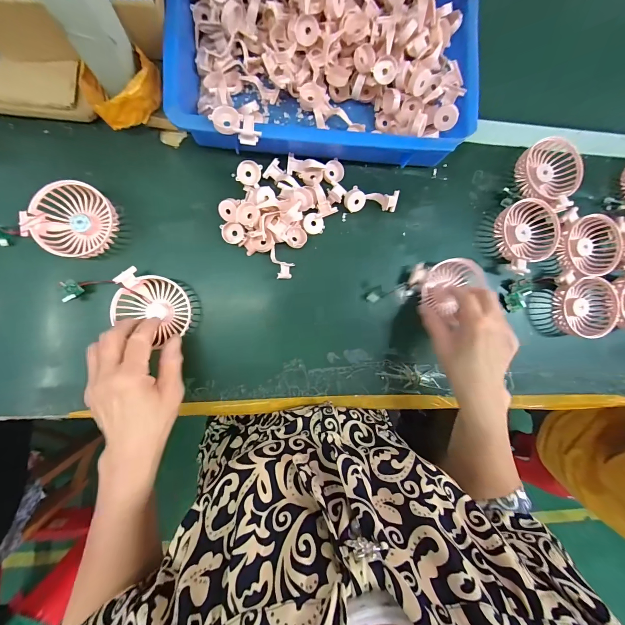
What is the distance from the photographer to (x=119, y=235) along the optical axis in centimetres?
37.9

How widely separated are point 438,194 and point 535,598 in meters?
0.428

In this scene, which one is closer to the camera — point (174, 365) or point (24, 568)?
point (174, 365)

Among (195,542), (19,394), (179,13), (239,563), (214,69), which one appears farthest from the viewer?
(19,394)

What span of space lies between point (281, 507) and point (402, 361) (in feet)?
0.846

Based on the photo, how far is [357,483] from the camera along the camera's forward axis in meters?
0.258

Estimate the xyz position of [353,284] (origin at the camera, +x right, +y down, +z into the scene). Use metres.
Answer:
(0.057, -0.040, 0.418)

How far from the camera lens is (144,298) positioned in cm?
37.8

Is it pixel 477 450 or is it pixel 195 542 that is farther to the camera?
pixel 477 450

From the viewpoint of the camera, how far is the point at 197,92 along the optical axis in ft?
1.245

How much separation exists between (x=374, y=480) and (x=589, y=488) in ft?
2.094

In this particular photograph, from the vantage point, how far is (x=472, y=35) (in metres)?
0.364

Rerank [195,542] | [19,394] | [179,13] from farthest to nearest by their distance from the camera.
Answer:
1. [19,394]
2. [179,13]
3. [195,542]

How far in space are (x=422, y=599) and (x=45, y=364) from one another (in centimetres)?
68.7

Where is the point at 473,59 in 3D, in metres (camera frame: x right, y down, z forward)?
(0.201, -0.317, 0.364)

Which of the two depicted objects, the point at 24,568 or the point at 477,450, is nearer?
the point at 477,450

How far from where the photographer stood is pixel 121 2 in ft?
0.965

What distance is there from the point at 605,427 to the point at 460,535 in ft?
1.858

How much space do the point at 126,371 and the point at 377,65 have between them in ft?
1.504

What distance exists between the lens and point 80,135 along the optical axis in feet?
1.231

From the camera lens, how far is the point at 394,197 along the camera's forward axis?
0.402 m

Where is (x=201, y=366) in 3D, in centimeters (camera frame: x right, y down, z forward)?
(-16.2, 7.8, 43.5)

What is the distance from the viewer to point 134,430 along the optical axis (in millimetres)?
283
